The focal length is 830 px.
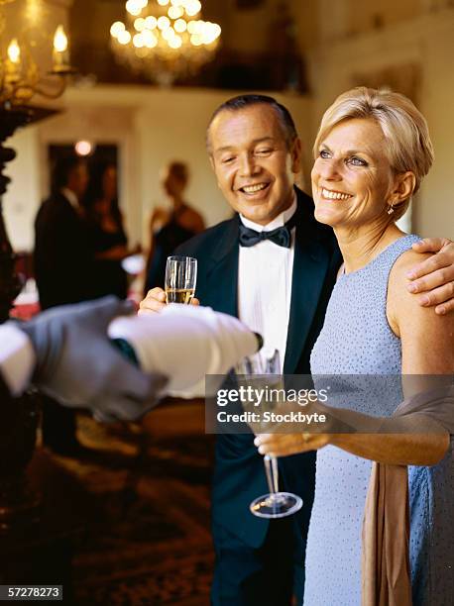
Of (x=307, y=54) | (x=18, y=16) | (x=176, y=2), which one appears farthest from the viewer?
(x=307, y=54)

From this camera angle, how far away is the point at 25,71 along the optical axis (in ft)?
10.8

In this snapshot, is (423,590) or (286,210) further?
(286,210)

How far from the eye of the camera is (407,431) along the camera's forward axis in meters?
1.48

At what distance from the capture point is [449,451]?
173 centimetres

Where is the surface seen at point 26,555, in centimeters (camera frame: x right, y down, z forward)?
(-69, 86, 284)

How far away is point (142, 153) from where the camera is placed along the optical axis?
14.1 m

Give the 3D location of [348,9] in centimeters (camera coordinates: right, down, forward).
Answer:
(204, -494, 1395)

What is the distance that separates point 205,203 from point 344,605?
41.9 feet

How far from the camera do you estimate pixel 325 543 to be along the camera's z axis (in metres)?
1.82

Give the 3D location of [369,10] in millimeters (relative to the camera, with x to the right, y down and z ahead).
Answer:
(2338, -4814, 13633)

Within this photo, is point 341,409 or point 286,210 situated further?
point 286,210

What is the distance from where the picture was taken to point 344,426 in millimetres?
1372

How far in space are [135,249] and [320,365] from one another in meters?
4.73

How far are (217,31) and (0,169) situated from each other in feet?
28.8

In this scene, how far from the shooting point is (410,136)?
68.2 inches

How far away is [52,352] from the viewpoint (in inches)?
35.3

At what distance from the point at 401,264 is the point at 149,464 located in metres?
4.03

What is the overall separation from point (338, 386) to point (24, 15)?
327 cm

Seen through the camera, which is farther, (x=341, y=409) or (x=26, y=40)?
(x=26, y=40)

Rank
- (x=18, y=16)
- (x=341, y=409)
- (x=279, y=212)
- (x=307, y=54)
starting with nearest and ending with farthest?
1. (x=341, y=409)
2. (x=279, y=212)
3. (x=18, y=16)
4. (x=307, y=54)

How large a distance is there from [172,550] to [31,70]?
236 centimetres

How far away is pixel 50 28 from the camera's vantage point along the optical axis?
4.49 metres
